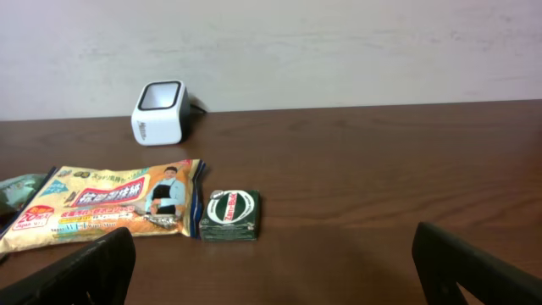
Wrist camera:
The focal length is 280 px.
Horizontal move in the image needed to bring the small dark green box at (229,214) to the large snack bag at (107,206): left.
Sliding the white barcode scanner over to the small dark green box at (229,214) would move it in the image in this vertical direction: down.
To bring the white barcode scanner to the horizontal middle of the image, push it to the right.
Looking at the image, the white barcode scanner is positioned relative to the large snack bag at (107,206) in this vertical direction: up.
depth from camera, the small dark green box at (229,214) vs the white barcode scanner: closer
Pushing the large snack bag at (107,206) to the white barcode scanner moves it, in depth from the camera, farther
